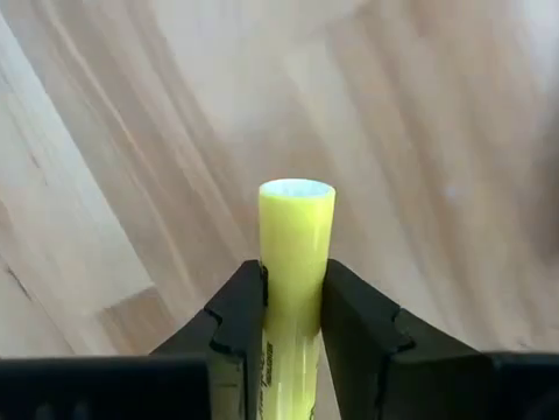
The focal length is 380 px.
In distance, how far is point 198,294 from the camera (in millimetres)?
154

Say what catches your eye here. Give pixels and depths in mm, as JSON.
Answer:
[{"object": "yellow marker", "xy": [294, 268], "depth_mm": 91}]

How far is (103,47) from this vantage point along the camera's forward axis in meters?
0.139

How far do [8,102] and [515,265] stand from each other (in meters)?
0.207

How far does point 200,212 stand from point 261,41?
68mm

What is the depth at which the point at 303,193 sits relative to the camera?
89 mm

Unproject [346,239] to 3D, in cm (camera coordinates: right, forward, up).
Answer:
(2.5, 14.6, -1.1)

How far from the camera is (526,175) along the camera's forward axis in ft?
0.454

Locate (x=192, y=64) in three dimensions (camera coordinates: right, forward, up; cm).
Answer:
(-3.2, 13.9, 5.4)

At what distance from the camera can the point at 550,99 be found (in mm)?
134

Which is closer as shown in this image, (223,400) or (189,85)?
(223,400)

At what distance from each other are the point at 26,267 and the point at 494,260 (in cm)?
19.0

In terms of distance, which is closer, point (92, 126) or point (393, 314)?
point (393, 314)

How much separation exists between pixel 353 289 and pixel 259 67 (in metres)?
0.091

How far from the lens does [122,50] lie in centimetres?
13.9

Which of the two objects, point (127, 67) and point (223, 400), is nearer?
point (223, 400)

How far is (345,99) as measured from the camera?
0.452 feet

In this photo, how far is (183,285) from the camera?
0.505 feet
